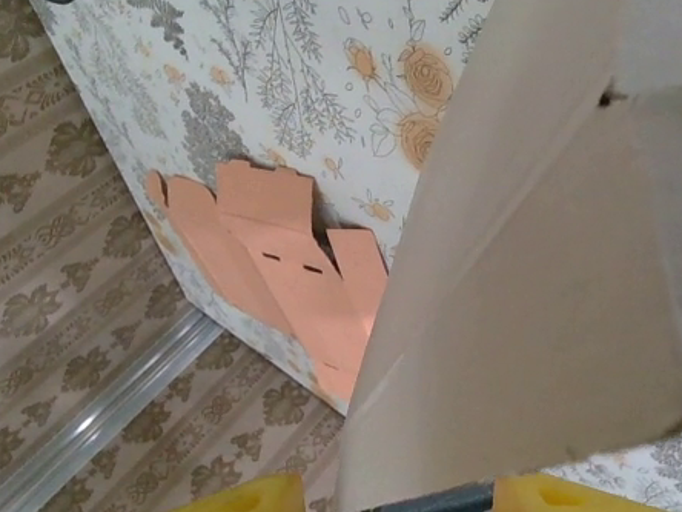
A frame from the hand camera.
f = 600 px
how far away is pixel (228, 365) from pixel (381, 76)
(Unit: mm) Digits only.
680
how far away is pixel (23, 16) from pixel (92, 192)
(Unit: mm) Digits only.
197
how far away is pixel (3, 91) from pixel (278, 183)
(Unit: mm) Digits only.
299
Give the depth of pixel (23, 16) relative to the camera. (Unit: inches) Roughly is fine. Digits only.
21
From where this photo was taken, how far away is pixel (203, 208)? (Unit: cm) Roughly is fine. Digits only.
55
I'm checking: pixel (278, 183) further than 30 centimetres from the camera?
Yes.
